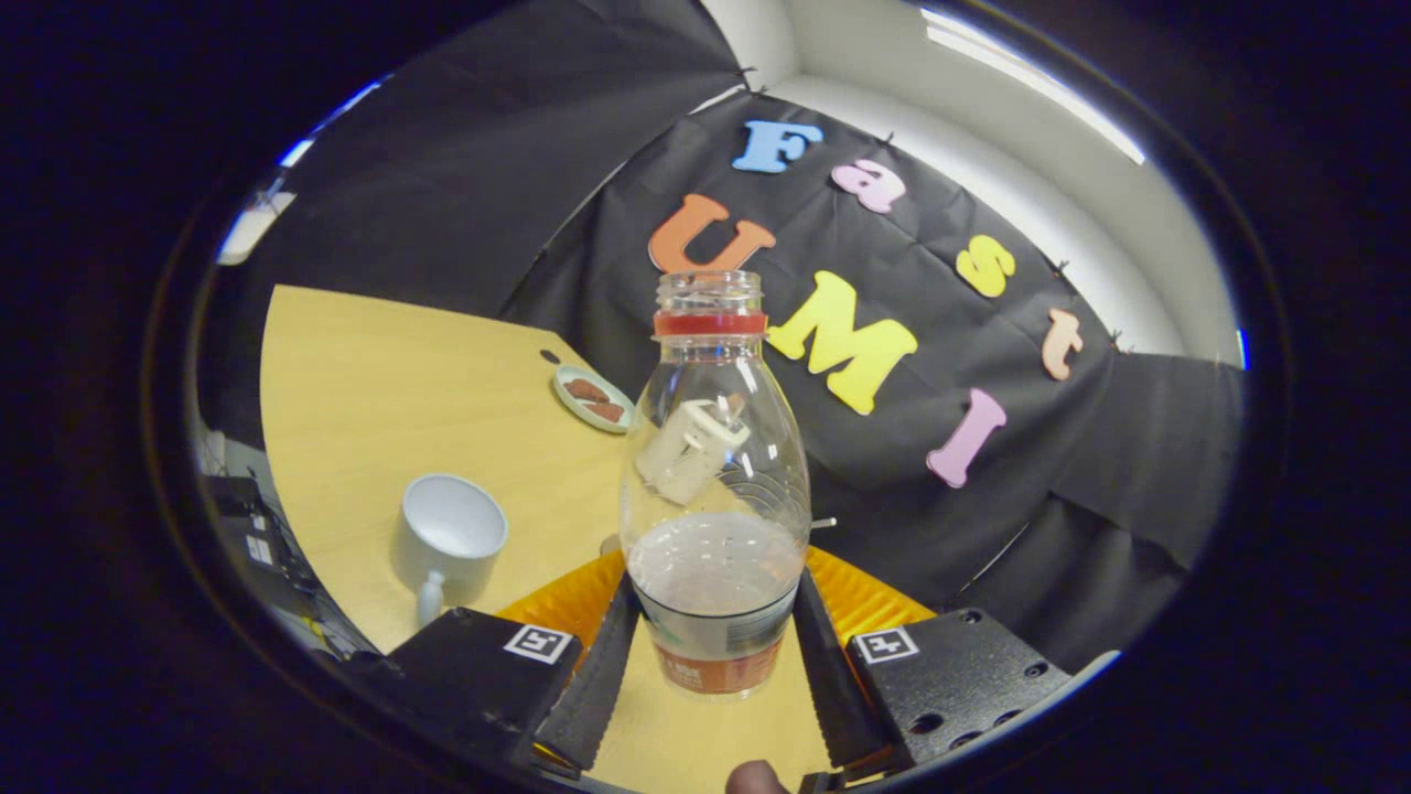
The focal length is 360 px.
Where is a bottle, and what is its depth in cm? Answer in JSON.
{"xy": [712, 530], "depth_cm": 9.2}
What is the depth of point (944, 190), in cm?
82.1
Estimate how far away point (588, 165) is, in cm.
85.5
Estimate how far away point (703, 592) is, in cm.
9.2
